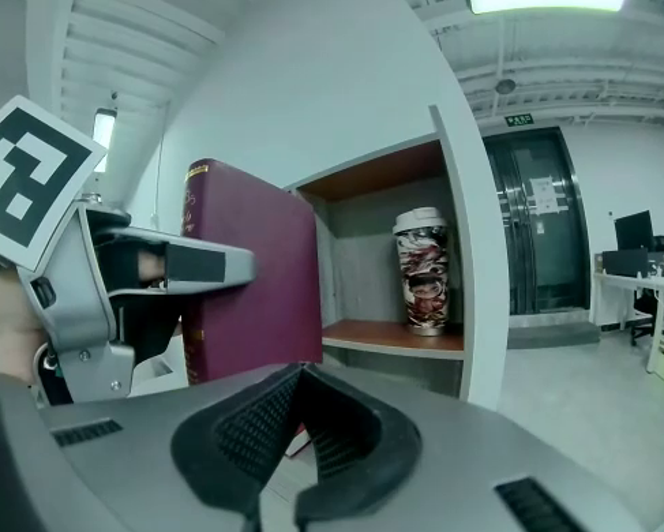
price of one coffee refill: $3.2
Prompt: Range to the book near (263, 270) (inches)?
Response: 6.9in

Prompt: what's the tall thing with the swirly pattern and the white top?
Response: it's a tumbler-style cup with a lid.

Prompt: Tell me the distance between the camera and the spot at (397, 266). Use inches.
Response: 15.3in

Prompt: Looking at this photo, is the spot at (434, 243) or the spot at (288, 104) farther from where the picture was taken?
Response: the spot at (288, 104)

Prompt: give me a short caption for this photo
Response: a gripper holds up a maroon book beside a wooden shelf in an office.

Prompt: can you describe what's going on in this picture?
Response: a gripper on the left is holding a maroon hardback in front of a small shelf, with another gripper's dark jaws in the foreground. a patterned tumbler with a white lid stands on the shelf. behind it is an office-like room with a dark glass door and a desk with a monitor.

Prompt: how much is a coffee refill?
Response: a coffee refill costs $3.2.

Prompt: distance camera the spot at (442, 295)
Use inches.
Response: 11.3in

